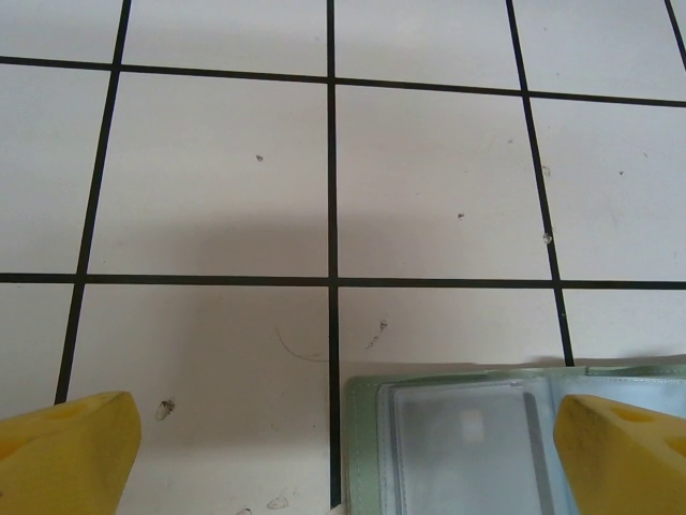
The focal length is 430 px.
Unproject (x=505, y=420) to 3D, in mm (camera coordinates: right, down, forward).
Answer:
(64, 62, 163)

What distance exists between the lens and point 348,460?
157 mm

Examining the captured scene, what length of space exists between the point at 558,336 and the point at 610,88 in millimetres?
140

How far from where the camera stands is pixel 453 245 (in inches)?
7.35

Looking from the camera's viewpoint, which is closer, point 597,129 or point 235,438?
point 235,438

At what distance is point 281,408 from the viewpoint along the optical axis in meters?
0.160

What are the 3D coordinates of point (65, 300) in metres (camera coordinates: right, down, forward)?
(-0.106, 0.016, 0.162)

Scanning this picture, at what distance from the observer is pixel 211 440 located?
0.154 metres

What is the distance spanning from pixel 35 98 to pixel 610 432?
0.776 ft

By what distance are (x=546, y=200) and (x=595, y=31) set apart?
114 millimetres

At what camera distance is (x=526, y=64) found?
8.72 inches

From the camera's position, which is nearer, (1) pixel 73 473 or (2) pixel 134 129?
(1) pixel 73 473

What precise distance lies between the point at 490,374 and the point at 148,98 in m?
0.191

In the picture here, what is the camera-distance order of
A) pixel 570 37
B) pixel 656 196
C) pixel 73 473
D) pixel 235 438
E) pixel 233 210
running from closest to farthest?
pixel 73 473
pixel 235 438
pixel 233 210
pixel 656 196
pixel 570 37

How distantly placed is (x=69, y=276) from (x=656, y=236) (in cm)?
26.0

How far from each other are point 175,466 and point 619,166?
0.238 meters

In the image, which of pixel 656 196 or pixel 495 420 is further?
pixel 656 196

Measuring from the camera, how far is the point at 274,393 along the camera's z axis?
0.161 metres

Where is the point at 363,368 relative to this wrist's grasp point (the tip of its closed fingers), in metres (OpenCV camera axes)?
(0.008, 0.009, 0.073)

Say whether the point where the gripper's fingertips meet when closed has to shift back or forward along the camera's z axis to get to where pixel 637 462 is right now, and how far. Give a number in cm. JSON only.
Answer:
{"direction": "back", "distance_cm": 2.4}

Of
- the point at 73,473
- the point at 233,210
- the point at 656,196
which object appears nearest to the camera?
the point at 73,473

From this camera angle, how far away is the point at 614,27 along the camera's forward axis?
0.236 metres

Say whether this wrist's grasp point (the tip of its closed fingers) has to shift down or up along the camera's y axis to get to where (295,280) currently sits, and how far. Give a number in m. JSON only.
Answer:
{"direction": "up", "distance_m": 0.026}

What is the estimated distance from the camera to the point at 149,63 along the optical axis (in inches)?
7.72

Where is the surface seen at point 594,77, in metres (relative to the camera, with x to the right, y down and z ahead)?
(0.135, -0.097, 0.224)

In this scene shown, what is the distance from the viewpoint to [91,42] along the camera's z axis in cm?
19.6

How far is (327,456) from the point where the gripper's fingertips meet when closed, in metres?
0.074
